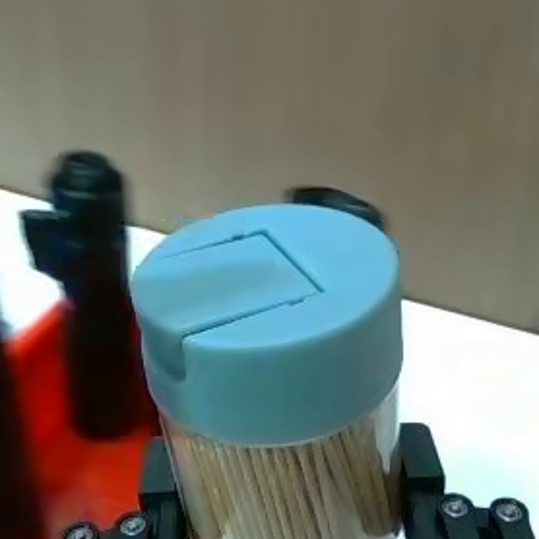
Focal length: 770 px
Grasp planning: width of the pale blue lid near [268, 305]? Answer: Something like 0.040 m.
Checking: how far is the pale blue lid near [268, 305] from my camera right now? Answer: Approximately 0.117 m.
